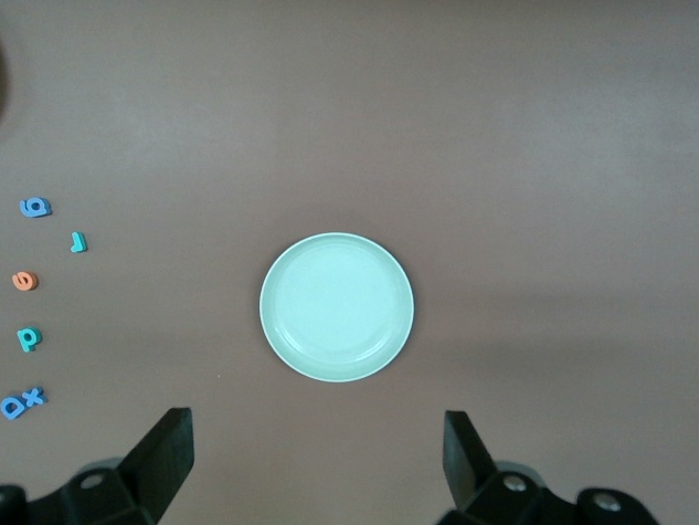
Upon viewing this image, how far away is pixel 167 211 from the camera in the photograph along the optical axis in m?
0.557

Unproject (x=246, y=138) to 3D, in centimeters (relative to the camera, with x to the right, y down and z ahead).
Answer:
(-13.0, -15.6, 54.0)

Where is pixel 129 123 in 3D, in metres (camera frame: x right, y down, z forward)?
(-0.278, -0.176, 0.539)

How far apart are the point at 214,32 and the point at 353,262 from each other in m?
0.331

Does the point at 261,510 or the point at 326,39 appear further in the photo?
the point at 261,510

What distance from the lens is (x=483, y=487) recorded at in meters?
0.107

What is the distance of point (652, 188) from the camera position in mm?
541

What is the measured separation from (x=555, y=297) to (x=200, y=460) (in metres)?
0.550

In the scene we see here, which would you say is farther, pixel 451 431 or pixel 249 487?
pixel 249 487

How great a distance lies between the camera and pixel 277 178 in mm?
547

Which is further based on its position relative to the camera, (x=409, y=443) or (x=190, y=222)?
(x=409, y=443)

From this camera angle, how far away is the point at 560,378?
0.584m

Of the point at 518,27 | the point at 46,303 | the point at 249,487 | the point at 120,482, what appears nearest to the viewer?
the point at 120,482

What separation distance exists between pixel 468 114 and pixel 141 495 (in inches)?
20.67

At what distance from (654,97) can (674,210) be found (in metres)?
0.145

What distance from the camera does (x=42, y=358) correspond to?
594mm

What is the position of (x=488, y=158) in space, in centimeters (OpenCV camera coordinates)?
(17.6, -13.1, 53.9)

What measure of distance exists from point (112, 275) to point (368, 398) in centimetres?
38.7

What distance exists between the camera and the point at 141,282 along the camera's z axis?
57.3 centimetres

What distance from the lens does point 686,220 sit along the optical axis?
54.7 cm

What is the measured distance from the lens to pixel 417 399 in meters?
0.593

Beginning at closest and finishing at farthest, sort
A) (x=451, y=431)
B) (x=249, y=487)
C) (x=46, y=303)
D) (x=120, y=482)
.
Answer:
1. (x=120, y=482)
2. (x=451, y=431)
3. (x=46, y=303)
4. (x=249, y=487)

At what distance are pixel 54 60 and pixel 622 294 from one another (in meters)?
0.788
